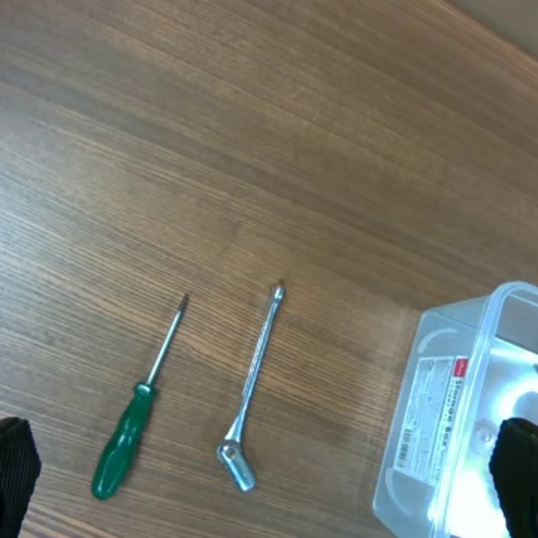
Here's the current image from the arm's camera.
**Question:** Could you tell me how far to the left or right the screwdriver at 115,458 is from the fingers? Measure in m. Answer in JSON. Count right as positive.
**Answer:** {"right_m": -0.096}

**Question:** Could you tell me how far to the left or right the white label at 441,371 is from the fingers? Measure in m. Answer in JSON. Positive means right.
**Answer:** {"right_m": 0.114}

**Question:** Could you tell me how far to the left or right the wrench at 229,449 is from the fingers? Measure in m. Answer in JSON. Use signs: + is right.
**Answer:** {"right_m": -0.026}

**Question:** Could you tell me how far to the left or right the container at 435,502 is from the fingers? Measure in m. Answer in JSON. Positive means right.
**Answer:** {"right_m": 0.094}

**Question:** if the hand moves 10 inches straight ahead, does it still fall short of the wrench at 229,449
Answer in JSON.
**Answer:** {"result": false}

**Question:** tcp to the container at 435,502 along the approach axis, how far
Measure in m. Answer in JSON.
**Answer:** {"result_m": 0.114}

